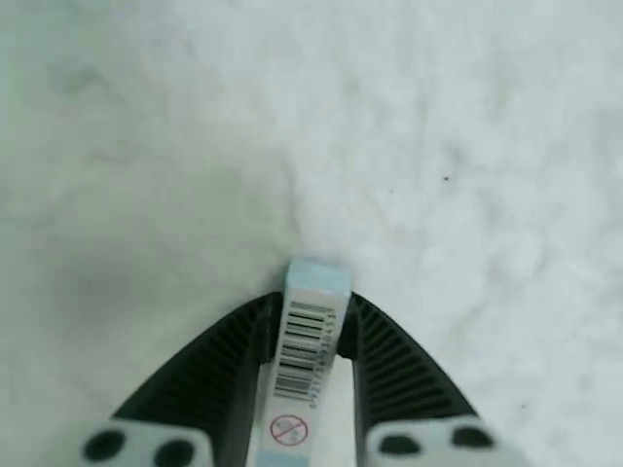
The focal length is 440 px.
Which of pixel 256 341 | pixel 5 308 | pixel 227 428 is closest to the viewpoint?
pixel 227 428

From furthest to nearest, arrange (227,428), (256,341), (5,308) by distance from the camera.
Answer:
(5,308)
(256,341)
(227,428)

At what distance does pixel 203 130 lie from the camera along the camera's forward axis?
13.2 centimetres

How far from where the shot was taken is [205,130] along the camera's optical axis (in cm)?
13.2

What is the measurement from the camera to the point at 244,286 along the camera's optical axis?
5.89 inches

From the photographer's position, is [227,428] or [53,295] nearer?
[227,428]

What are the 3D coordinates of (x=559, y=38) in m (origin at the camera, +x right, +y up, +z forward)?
(0.065, 0.054, 0.121)

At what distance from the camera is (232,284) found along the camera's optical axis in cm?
15.0

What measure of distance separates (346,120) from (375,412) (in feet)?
0.27

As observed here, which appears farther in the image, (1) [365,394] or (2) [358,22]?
(2) [358,22]

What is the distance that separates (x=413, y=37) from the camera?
122 mm

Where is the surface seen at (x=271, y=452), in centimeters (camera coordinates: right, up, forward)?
(-1.7, -7.4, 15.0)

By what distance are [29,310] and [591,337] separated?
19.7cm

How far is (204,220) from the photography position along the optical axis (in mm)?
144

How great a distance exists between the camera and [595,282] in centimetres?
15.2

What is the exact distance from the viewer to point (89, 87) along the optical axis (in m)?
0.13

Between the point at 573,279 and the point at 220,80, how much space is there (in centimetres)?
13.3

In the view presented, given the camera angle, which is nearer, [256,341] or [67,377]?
[256,341]

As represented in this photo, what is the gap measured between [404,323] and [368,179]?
54 mm

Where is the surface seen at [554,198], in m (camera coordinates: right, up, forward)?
(0.075, 0.011, 0.142)

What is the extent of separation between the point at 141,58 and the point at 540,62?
0.11 meters

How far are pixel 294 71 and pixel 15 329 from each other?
0.13 m

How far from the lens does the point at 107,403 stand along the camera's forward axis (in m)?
0.16
